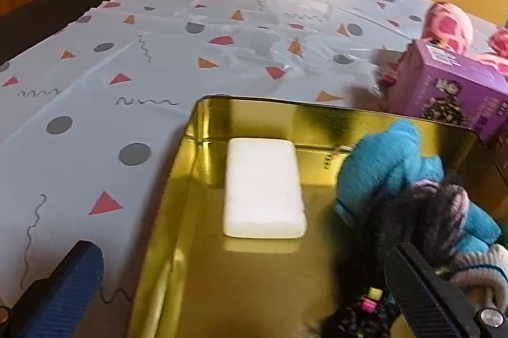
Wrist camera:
<question>To move the view from the white block at <263, 195> over to the pink spotted plush at <450, 25>, should the frame pan left or right?
A) left B) right</question>
<answer>B) right</answer>
<question>If this photo were flipped top to bottom, which half would the wig appear in, right or left?
A) left B) right</question>
<answer>B) right</answer>
<question>A pointer held at the white block at <263, 195> should indicate the wig. Which way in the image does it aim horizontally, right or left?
A) right B) left</question>
<answer>A) right</answer>
